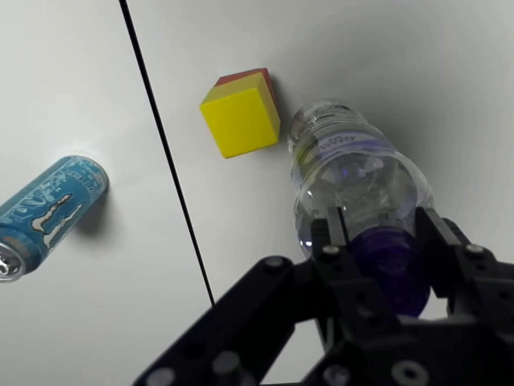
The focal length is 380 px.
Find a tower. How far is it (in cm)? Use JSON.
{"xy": [241, 121], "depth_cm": 30.2}
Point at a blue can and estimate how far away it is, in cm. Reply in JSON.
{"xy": [40, 214], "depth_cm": 38.2}
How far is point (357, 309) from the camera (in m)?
0.091
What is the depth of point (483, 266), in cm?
11.8
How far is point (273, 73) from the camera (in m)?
0.430
